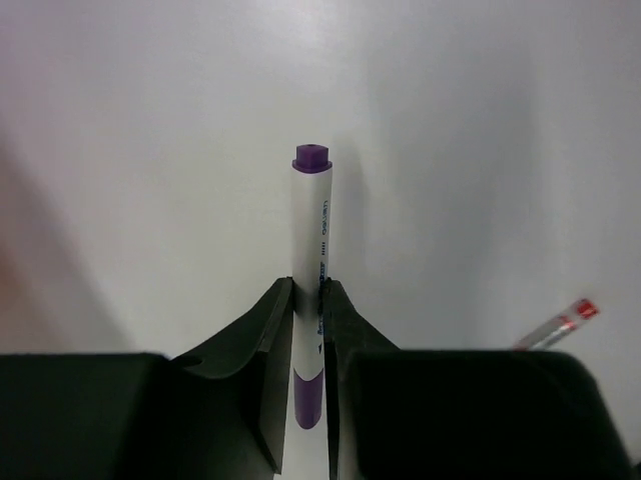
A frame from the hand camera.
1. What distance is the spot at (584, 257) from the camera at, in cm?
18.2 cm
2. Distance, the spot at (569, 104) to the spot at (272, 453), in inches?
6.5 in
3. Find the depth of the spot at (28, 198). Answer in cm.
20.2 cm
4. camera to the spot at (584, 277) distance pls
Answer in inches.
7.3 in
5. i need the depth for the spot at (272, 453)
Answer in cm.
9.0 cm
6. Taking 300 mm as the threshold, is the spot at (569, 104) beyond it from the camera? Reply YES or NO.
NO
